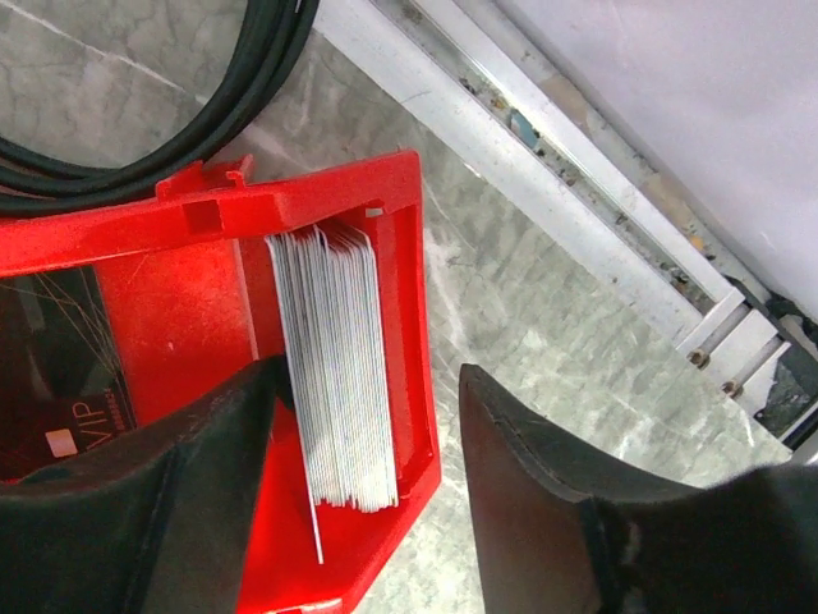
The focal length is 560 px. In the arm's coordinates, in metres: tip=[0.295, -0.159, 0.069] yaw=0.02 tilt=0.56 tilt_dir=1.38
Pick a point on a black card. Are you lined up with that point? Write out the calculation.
Black card: at (19, 333)
Going straight down, the gripper lands at: (363, 369)
Gap right in the image ≈ -0.109 m
Gap up in the image ≈ -0.001 m
Image right, in the arm's axes = (cos(yaw), sin(yaw)) = (cos(0.02), sin(0.02)) = (1.000, 0.020)
Image up, in the arm's axes = (-sin(yaw), cos(yaw)) = (-0.020, 1.000)
Move = gap right * image right + gap up * image up = -0.109 * (1.000, 0.020) + (-0.001) * (-0.020, 1.000) = (-0.109, -0.003) m
Target = tip + move = (0.295, -0.159) + (-0.109, -0.003) = (0.186, -0.162) m
Length of the move = sqrt((-0.109)^2 + (-0.003)^2) = 0.109 m
Lined up (within 0.02 m)? 0.109 >= 0.02, so no
